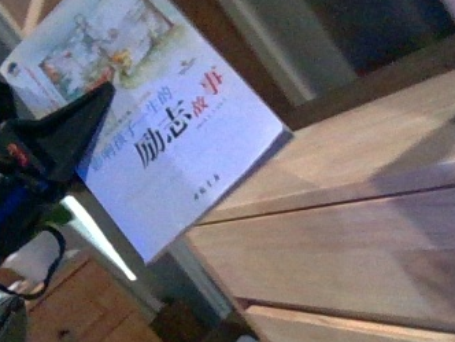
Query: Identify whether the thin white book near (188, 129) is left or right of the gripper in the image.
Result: Left
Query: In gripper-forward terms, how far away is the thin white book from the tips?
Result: 24.3 centimetres
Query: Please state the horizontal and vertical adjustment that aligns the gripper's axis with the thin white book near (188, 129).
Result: 1.7 centimetres left, then 6.7 centimetres down
